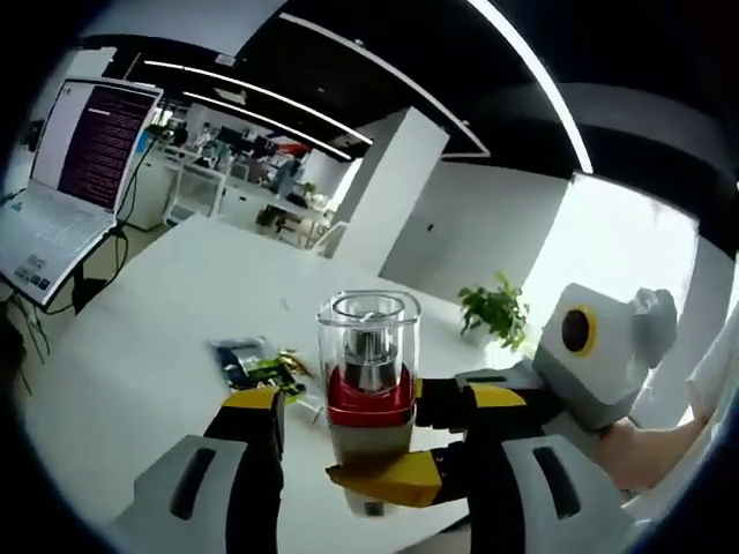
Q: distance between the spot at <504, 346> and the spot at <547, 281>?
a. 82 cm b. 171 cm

b

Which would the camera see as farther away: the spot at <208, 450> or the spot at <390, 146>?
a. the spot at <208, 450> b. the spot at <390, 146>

b

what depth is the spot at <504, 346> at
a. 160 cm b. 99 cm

b

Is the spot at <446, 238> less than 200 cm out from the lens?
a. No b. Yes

a

